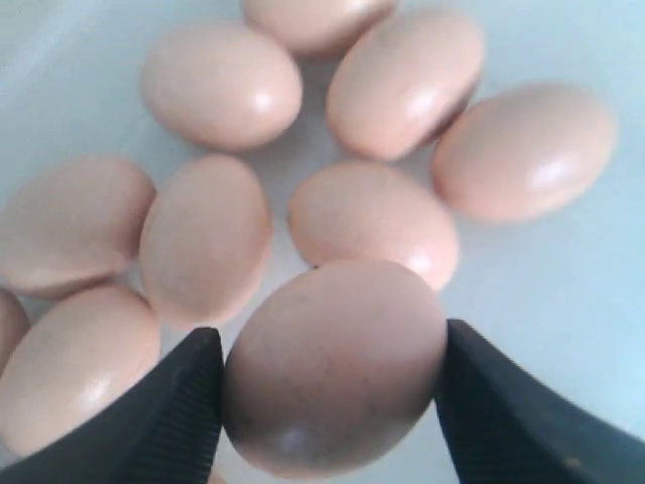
| farther target (the neighbour egg located at 220,85, the brown egg located at 333,368) | neighbour egg |
| true width of the brown egg located at 333,368 (inches) | 2 |
| grip width for the neighbour egg located at 220,85 (inches) | 2 |
| distance the neighbour egg located at 220,85 to the brown egg located at 333,368 (inches) | 4 |
